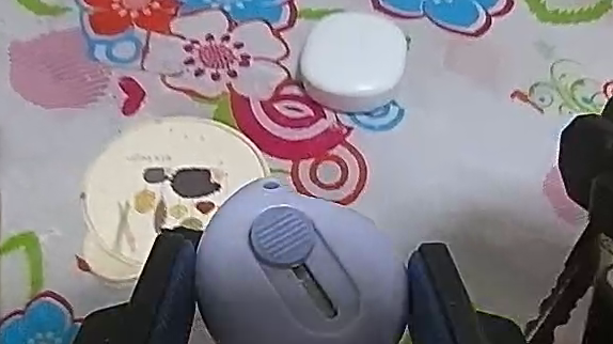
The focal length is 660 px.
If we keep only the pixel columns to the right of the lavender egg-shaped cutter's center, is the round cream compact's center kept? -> no
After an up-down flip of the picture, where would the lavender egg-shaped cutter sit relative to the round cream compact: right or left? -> right
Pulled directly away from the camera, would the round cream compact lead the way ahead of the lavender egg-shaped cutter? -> yes
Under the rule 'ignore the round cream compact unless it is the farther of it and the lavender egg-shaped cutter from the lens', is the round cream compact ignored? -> no
